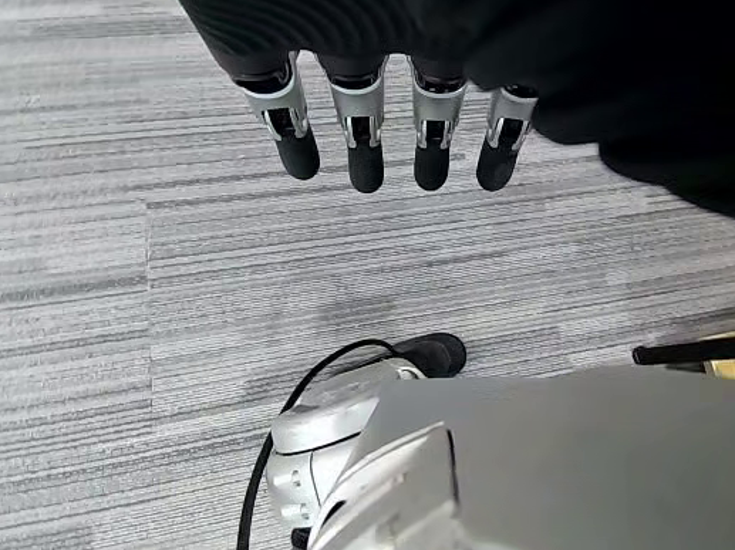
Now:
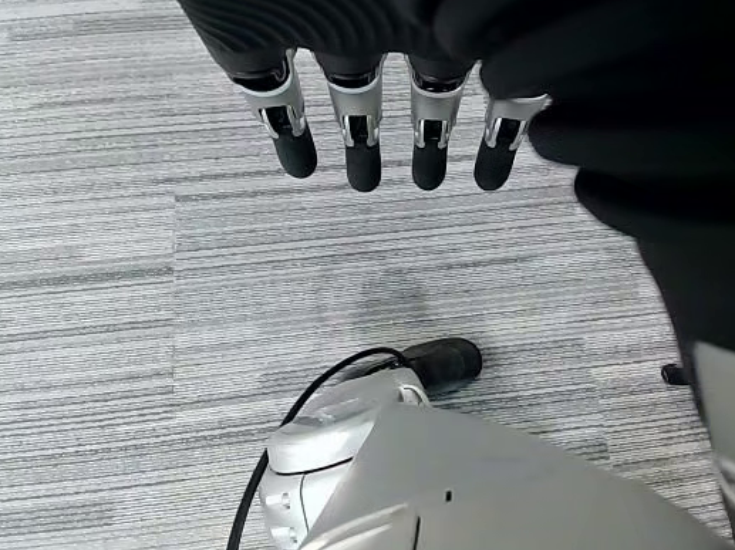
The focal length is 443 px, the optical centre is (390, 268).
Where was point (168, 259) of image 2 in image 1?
[141, 268]
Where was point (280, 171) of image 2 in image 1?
[259, 175]
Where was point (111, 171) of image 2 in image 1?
[76, 179]
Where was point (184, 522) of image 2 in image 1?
[169, 540]
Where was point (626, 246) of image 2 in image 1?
[593, 238]
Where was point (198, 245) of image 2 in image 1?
[172, 252]
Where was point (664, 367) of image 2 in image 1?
[635, 349]
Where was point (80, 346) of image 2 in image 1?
[47, 363]
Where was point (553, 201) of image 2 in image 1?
[524, 198]
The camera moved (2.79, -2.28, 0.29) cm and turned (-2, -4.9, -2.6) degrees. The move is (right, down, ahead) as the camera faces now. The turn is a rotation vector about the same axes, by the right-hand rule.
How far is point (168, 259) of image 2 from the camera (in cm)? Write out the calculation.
Match in image 1: (141, 268)
Lens distortion: small
With the camera's turn undone = (141, 268) rotated by (2, 4.9, 2.6) degrees = (189, 243)
Shift in x = 189 - 168 = 21 px
Pixels from centre = 189 - 390 = -201 px
Depth = (focal length * move right - pixels from centre * move ahead) / shift = (443 * 2.79 - (-201) * 0.29) / 21 = (1235.97 - (-58.29)) / 21 = 1294.26 / 21 = 61.6 cm
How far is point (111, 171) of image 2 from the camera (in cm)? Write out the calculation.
Match in image 1: (76, 179)
Lens distortion: small
With the camera's turn undone = (76, 179) rotated by (2, 4.9, 2.6) degrees = (132, 155)
Shift in x = 132 - 111 = 21 px
Pixels from centre = 132 - 390 = -258 px
Depth = (focal length * move right - pixels from centre * move ahead) / shift = (443 * 2.79 - (-258) * 0.29) / 21 = (1235.97 - (-74.82)) / 21 = 1310.79 / 21 = 62.4 cm
